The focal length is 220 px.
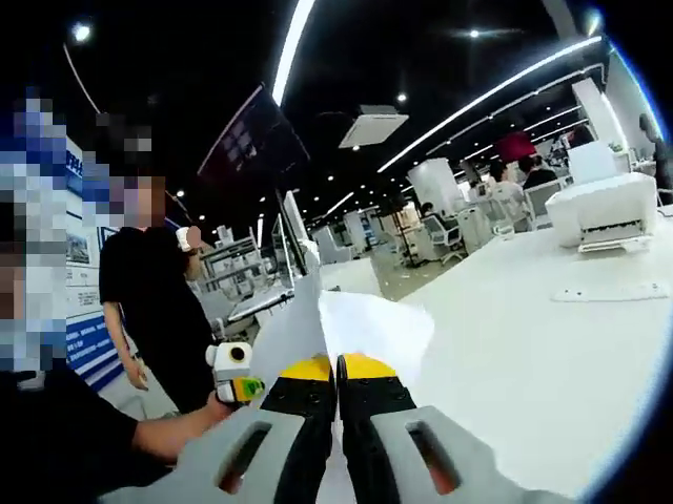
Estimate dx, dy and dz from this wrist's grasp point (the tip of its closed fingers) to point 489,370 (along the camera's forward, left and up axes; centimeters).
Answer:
(8.3, -18.9, -9.6)

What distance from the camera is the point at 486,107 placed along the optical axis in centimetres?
299.9

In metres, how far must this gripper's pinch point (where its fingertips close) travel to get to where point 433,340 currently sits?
0.30

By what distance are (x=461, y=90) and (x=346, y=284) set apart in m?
3.63

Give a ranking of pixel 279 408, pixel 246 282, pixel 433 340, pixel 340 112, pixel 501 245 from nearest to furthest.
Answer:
pixel 279 408 → pixel 433 340 → pixel 501 245 → pixel 340 112 → pixel 246 282

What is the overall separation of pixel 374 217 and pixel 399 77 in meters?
3.19

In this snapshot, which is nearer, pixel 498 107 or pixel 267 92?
pixel 267 92

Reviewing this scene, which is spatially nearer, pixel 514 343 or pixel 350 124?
pixel 514 343

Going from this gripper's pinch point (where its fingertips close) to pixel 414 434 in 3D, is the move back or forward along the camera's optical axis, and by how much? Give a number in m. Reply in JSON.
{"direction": "back", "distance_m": 0.079}

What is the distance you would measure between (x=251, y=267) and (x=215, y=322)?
2357 millimetres

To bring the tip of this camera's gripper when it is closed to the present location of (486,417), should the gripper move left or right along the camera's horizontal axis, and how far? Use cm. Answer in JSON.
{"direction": "right", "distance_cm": 14.5}

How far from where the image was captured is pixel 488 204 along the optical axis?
2432 millimetres

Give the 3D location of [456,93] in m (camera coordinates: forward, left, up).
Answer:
(2.582, -2.025, 2.735)

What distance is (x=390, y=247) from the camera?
16.036ft

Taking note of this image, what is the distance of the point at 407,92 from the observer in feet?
8.30

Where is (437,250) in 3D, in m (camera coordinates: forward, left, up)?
(3.640, -1.785, 0.090)

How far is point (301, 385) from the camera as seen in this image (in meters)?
0.08

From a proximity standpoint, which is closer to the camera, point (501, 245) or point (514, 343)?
point (514, 343)

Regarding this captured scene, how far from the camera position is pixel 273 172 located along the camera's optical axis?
699 mm

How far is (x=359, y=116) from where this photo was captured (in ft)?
8.29

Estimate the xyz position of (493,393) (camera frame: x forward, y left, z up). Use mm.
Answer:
(171, -182, -160)

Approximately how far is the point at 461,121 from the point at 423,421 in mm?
5266

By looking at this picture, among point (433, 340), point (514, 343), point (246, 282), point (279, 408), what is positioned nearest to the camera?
point (279, 408)

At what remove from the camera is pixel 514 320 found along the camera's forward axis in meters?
0.27

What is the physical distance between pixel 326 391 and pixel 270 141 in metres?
0.75

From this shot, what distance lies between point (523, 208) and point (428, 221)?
5.898ft

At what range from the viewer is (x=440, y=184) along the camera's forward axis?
4.97 meters
